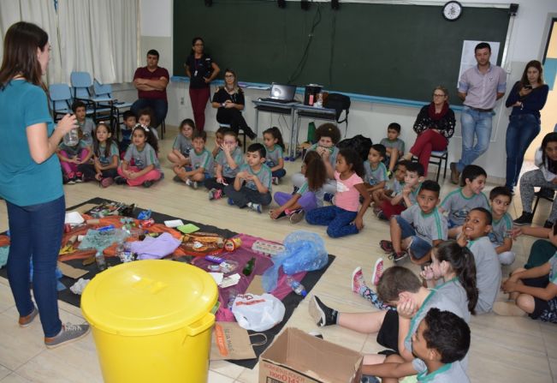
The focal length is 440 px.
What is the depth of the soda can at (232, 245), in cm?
348.6
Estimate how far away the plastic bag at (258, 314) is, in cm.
263.1
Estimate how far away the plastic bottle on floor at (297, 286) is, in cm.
296.3
